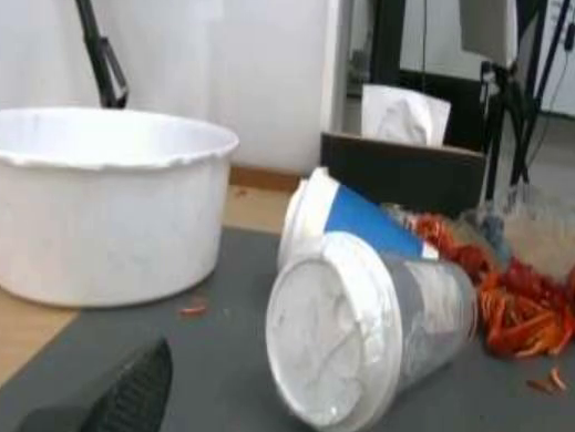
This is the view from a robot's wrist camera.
(1) Please identify which of the surface at (529,320) and the lidded cup @ (370,333) is nearest the camera.
Solution: Closer: the lidded cup @ (370,333)
(2) What's the z-distance of the surface at (379,100) from the camera?
Solution: It's about 0.79 meters away.
(3) Could you figure out which of the surface at (328,199) and the surface at (443,226) is farther away?
Solution: I'd go with the surface at (443,226).
(4) Say how far the lidded cup @ (370,333) is from the surface at (478,414).
Solution: The distance is about 0.12 meters.
